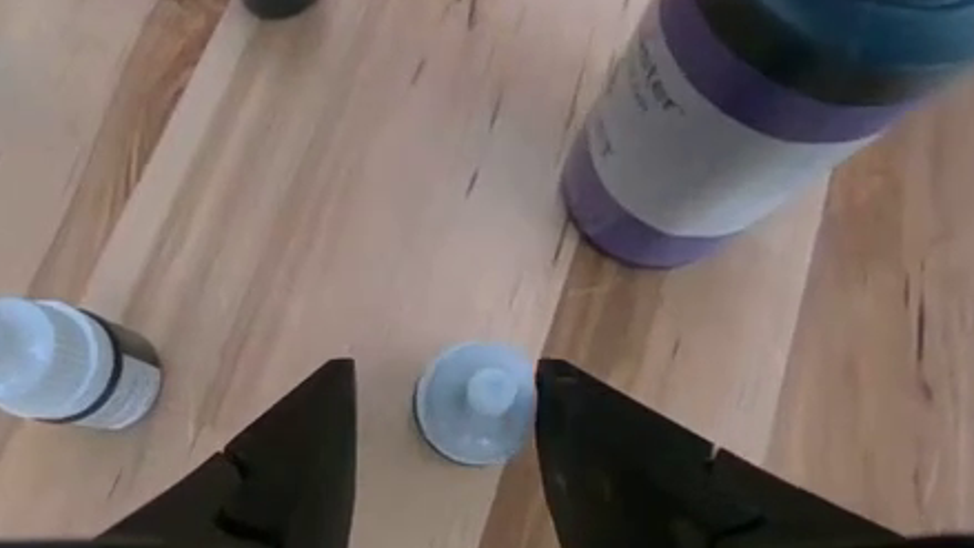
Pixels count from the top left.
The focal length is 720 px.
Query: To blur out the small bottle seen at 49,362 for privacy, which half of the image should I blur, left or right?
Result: left
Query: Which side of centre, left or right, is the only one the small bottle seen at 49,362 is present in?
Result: left
